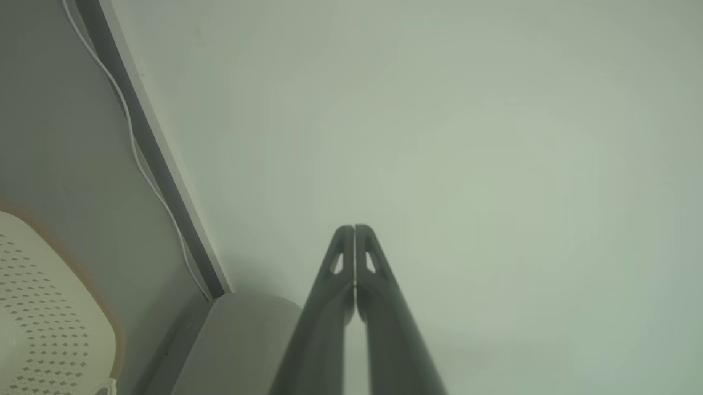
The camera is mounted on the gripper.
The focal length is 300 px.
> Please give distance of the spot at column 499, row 390 from the basket at column 32, row 320. Tell me briefly.
134.5 centimetres or so.
> Which one is more in the foreground, the spot at column 432, row 167 or the basket at column 32, row 320? Tell me briefly.
The basket at column 32, row 320 sits closer.
> Need depth of the spot at column 228, row 155 from the camera. Tell me briefly.
68.4 centimetres or so.
> The spot at column 499, row 390 is how far from the camera? Tell me briefly.
It's 107.9 centimetres away.
> Give me the depth of the spot at column 551, row 27. Tell me briefly.
Its depth is about 50.6 centimetres.
> Estimate the true distance between the spot at column 228, row 155 and the spot at column 116, row 137. Tell me briefly.
Around 21.7 centimetres.
